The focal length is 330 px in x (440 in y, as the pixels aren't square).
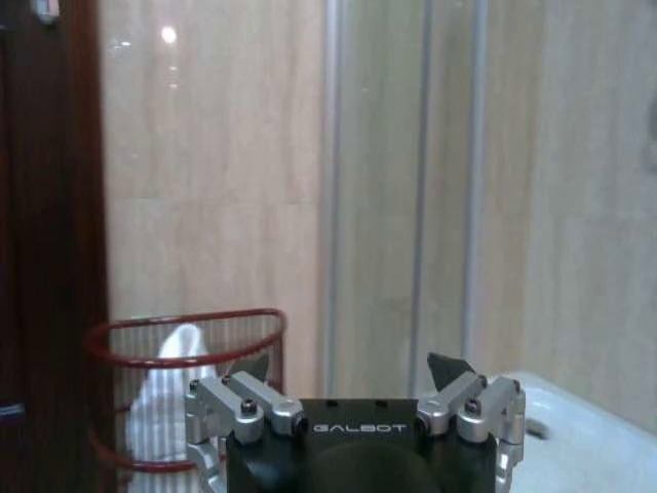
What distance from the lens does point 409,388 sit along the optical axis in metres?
1.064

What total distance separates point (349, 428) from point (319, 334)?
2.617 ft

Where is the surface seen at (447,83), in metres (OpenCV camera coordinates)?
(0.364, -0.403, 1.043)

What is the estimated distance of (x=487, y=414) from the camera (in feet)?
0.420

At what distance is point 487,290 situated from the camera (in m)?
1.218

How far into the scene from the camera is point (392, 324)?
1028 millimetres

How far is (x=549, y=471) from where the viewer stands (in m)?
0.872

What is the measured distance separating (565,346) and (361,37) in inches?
40.02

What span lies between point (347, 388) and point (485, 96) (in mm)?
862

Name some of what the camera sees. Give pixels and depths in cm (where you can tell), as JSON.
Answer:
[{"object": "white towel", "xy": [176, 401], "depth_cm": 59.7}, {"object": "glass shower panels", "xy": [441, 186]}, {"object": "beige tiled wall", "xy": [205, 186], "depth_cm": 81.5}]

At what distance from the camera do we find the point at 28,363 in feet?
2.635

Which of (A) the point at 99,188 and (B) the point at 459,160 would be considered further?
(B) the point at 459,160

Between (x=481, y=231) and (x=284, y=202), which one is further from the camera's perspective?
(x=481, y=231)

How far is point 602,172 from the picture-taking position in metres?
1.045

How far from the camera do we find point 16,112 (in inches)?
29.53

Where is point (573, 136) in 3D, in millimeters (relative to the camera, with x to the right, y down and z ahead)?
(822, -301, 1120)

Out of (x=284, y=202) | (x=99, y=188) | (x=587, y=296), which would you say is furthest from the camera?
(x=587, y=296)

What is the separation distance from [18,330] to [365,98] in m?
0.972
